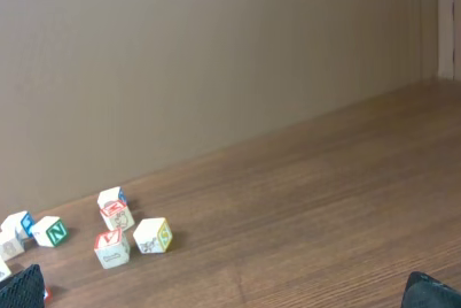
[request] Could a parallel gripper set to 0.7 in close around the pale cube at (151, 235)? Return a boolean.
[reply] false
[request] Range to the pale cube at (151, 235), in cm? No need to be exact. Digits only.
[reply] 42
